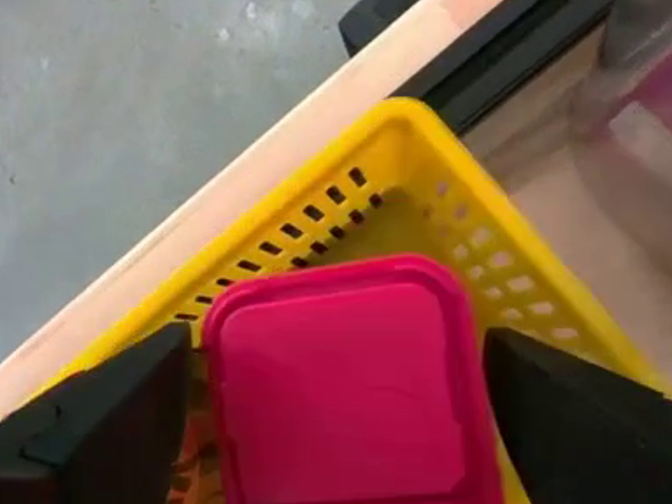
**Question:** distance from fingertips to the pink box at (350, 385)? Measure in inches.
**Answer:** 0.9 in

